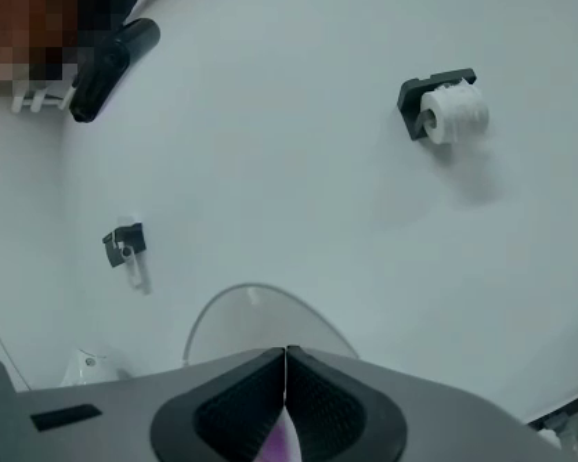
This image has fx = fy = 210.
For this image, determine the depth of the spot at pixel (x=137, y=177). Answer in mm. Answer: 728 mm
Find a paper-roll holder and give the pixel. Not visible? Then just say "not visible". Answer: (x=411, y=108)
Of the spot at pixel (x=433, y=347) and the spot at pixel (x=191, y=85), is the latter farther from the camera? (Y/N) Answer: Y
